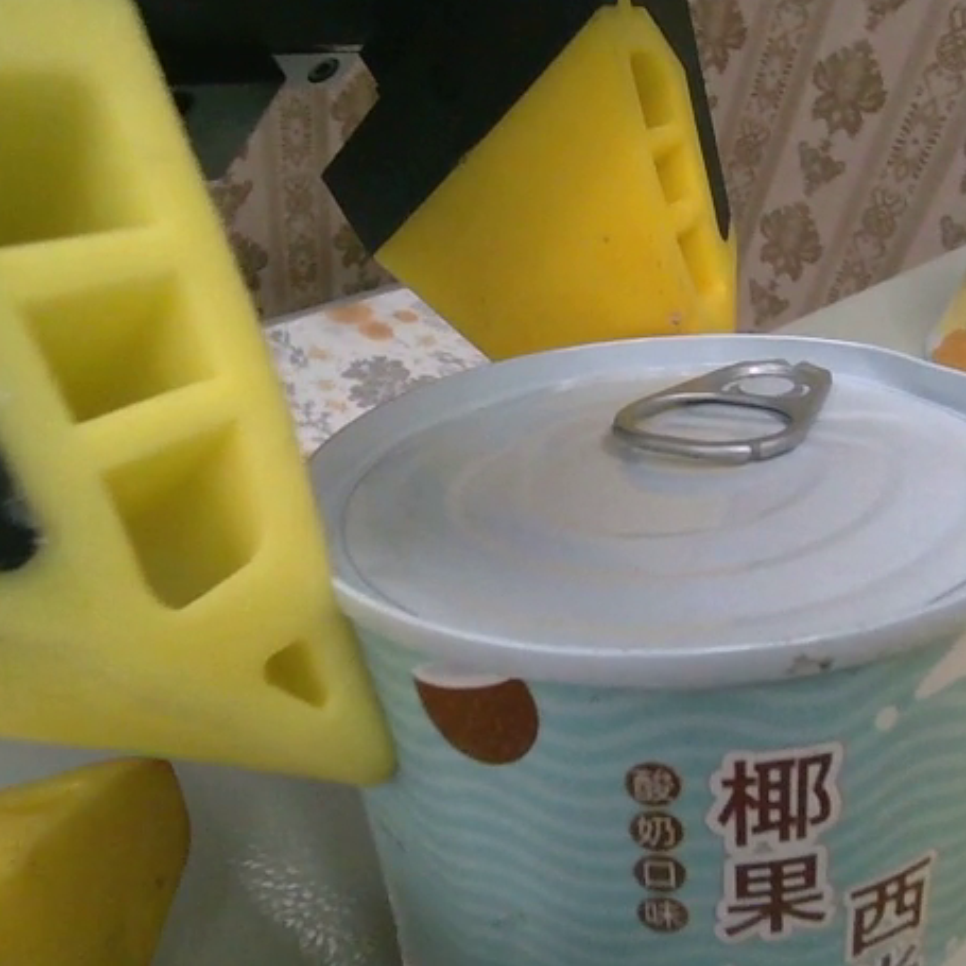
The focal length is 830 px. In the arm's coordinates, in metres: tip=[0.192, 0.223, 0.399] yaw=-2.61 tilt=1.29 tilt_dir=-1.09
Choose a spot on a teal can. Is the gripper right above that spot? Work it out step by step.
Teal can: at (699, 604)
Where the gripper would land: (596, 793)
Error right in the image: about 0.001 m
Error up in the image: about -0.004 m
Image right, in the arm's axes = (cos(yaw), sin(yaw)) = (cos(-2.61), sin(-2.61)) = (-0.862, -0.507)
Image up, in the arm's axes = (-sin(yaw), cos(yaw)) = (0.507, -0.862)
Move = error right * image right + error up * image up = 0.001 * (-0.862, -0.507) + (-0.004) * (0.507, -0.862) = (-0.003, 0.003) m
Target = tip + move = (0.192, 0.223) + (-0.003, 0.003) = (0.189, 0.226) m
Length of the move = sqrt((-0.003)^2 + 0.003^2) = 0.004 m
Lined up (within 0.02 m)? 0.004 < 0.02, so yes
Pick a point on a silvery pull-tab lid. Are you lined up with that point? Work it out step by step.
Silvery pull-tab lid: at (784, 391)
Where the gripper would land: (596, 793)
Error right in the image: about 0.017 m
Error up in the image: about 0.032 m
Image right, in the arm's axes = (cos(yaw), sin(yaw)) = (cos(-2.61), sin(-2.61)) = (-0.862, -0.507)
Image up, in the arm's axes = (-sin(yaw), cos(yaw)) = (0.507, -0.862)
Move = error right * image right + error up * image up = 0.017 * (-0.862, -0.507) + 0.032 * (0.507, -0.862) = (0.002, -0.036) m
Target = tip + move = (0.192, 0.223) + (0.002, -0.036) = (0.194, 0.187) m
Length of the move = sqrt(0.002^2 + (-0.036)^2) = 0.036 m
Lined up (within 0.02 m)? 0.036 >= 0.02, so no
